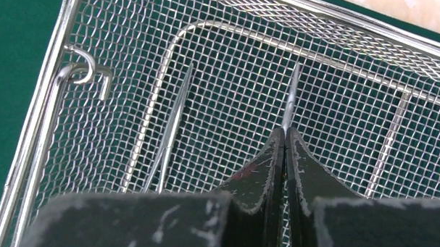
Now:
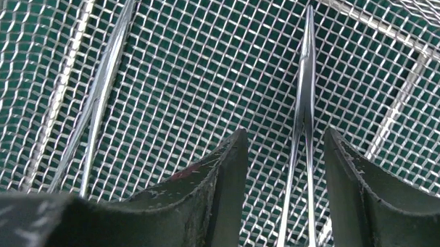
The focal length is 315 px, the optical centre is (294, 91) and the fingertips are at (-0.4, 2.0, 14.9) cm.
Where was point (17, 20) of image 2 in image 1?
[114, 97]
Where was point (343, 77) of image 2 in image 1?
[345, 116]
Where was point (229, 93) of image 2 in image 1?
[260, 135]
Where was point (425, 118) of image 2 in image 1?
[416, 142]
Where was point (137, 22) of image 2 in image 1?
[192, 90]
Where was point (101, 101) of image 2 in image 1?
[168, 149]
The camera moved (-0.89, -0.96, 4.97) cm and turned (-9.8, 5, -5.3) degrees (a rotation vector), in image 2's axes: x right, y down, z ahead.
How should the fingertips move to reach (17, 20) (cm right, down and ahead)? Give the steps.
In image 1: (114, 97)
Lens distortion: small
Without the rotation = (114, 97) rotated by (9.8, -5, 5.3) degrees = (75, 22)
Parallax in x = 75 - 17 = 58 px
Pixels from centre = 75 - 294 = -219 px
Depth = (focal length · move right - pixels from centre · move ahead) / parallax = (315 · (-0.89) - (-219) · 4.97) / 58 = (-280.35 - (-1088.43)) / 58 = 808.08 / 58 = 13.9 cm
Right of the camera ≈ -12.5 cm
Down from the camera ≈ -3.2 cm
Offset = (right, down, depth) - fingertips = (-12.5, -3.2, 13.9) - (-0.4, 2.0, 14.9) = (-12.1, -5.2, -1.0) cm
Between the fingers? no
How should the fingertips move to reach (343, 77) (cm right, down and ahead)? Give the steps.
In image 1: (345, 116)
Lens distortion: small
Without the rotation = (345, 116) rotated by (9.8, -5, 5.3) degrees = (317, 65)
Parallax in x = 317 - 343 = -26 px
Pixels from centre = 317 - 294 = 23 px
Depth = (focal length · move right - pixels from centre · move ahead) / parallax = (315 · (-0.89) - 23 · 4.97) / (-26) = (-280.35 - 114.31) / (-26) = -394.66 / (-26) = 15.2 cm
Right of the camera = (x - centre x) · depth / focal length = (343 - 294) · 15.2 / 315 = 2.4 cm
Down from the camera = (y - centre y) · depth / focal length = (77 - 91) · 15.2 / 315 = -0.7 cm
Offset = (right, down, depth) - fingertips = (2.4, -0.7, 15.2) - (-0.4, 2.0, 14.9) = (2.8, -2.7, 0.3) cm
Between the fingers? no
